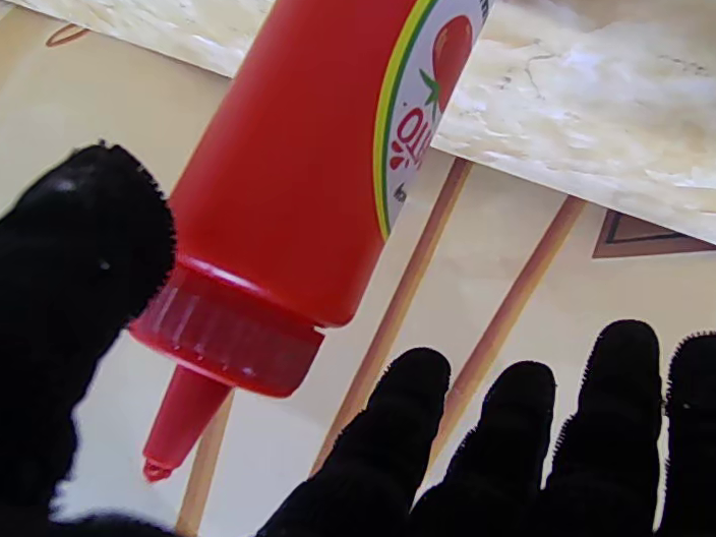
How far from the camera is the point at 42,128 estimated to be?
14.99 inches

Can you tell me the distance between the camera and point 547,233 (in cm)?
31.7

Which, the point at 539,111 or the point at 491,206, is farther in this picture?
the point at 491,206

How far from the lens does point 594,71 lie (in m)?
0.184

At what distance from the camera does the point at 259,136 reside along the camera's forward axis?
0.104 meters

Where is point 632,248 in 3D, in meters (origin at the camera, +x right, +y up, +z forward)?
(0.156, 0.011, 0.300)

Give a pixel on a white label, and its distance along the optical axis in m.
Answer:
(431, 79), 0.114 m

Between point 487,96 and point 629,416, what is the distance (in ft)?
0.532

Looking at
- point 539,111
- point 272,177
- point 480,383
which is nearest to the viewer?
point 272,177

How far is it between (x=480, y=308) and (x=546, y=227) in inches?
2.44

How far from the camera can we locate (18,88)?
1.290 feet

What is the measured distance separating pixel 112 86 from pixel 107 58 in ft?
0.074

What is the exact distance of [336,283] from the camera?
0.108m

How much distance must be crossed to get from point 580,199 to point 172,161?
254 mm

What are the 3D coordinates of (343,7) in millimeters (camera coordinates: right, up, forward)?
(-2, 50, 106)

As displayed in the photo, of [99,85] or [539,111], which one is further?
[99,85]

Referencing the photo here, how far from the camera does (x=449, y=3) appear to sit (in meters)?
0.111

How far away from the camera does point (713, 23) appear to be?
141 mm
